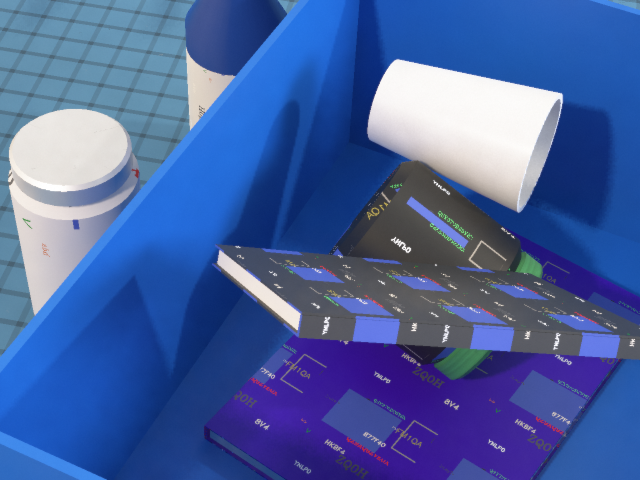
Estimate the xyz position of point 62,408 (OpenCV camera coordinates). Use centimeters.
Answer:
(-12.0, 7.8, 58.9)

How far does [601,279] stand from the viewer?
0.777m

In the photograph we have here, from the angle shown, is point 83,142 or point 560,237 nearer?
point 83,142

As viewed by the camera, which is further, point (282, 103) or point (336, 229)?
point (336, 229)

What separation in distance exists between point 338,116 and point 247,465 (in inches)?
9.95

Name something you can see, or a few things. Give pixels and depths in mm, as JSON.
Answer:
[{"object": "book", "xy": [424, 304], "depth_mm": 544}]

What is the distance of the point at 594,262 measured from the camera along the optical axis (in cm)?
80.4

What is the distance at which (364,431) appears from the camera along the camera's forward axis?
69.3 centimetres

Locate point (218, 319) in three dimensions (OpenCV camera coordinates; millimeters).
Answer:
(-60, 47, 749)

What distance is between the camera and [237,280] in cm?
57.1

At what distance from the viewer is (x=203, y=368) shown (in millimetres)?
735

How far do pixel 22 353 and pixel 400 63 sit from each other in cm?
28.1

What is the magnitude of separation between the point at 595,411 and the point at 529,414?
45mm

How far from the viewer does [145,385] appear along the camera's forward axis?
67.6 cm

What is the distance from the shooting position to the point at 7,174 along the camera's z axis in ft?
2.765

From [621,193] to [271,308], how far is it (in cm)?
34.6

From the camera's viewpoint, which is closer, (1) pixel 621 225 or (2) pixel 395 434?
(2) pixel 395 434

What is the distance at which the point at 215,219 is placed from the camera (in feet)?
2.255
